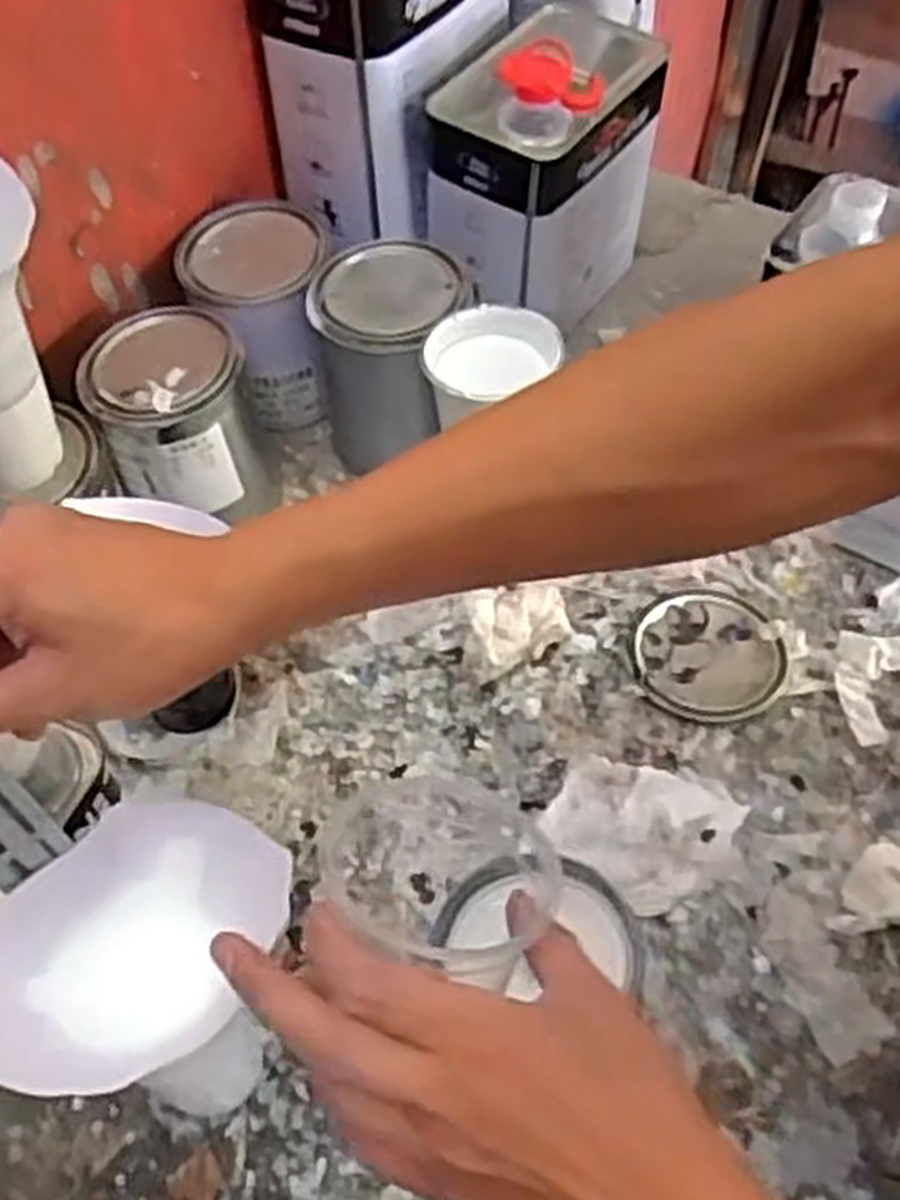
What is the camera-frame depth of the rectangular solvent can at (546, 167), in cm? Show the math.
Edges: (562, 4), (562, 329)
Real size parallel to the image plane ≈ 23.9 cm
Apparent size = 329 - 4 = 325 px
Focal length ≈ 1150 px
Distance from the camera = focal length · real size / apparent size = 1150 · 23.9 / 325 = 84.6 cm
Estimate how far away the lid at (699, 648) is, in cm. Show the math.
Edges: (627, 656), (789, 657)
Real size parallel to the image plane ≈ 10.0 cm
Apparent size = √((789 - 627)² + (657 - 656)²) = 162 px
Distance from the camera = focal length · real size / apparent size = 1150 · 10.0 / 162 = 71.0 cm
